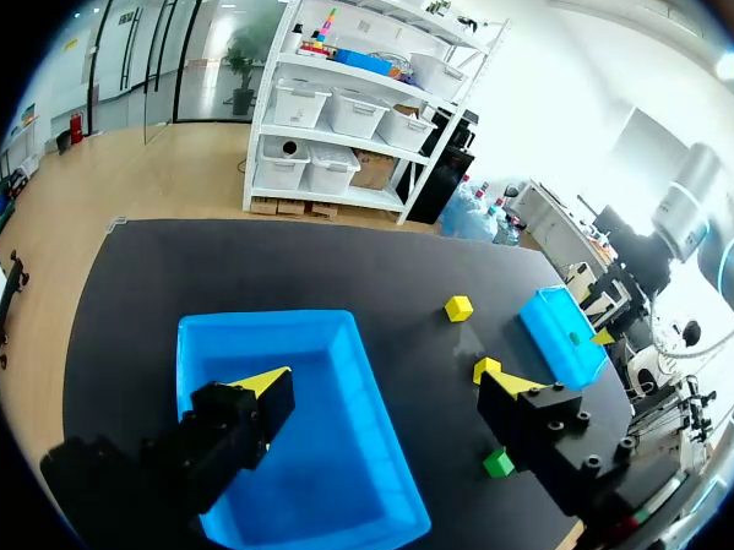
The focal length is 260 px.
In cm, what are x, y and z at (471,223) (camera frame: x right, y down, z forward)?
(76.5, -38.4, 177.3)

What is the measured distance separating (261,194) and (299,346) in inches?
54.78

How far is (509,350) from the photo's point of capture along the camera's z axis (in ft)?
1.292

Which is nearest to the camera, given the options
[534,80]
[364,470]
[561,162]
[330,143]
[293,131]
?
[364,470]

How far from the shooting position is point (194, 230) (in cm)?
33.3

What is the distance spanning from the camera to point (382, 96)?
149.6cm

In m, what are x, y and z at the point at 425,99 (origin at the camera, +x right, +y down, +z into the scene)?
(0.316, -1.005, 1.200)

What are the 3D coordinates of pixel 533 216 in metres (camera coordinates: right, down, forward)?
(2.230, -0.809, 2.893)

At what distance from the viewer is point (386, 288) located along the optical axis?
1.299ft

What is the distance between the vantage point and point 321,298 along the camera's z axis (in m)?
0.343

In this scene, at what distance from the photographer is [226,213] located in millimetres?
1408

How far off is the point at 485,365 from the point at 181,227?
0.504 metres

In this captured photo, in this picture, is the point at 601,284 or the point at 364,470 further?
the point at 601,284

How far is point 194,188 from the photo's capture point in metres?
1.448

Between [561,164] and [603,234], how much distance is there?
3.855ft

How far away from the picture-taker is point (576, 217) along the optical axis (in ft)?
6.692

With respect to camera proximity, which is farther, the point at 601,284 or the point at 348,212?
the point at 348,212

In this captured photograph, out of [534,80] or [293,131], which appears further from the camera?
[534,80]

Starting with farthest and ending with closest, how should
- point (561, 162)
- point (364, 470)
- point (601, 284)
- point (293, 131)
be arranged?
point (561, 162) → point (293, 131) → point (601, 284) → point (364, 470)

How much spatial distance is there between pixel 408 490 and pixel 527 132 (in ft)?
10.485

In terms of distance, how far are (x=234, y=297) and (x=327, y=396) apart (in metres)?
0.166

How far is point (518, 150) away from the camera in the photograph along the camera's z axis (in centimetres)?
231.4

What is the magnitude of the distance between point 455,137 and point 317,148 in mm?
950
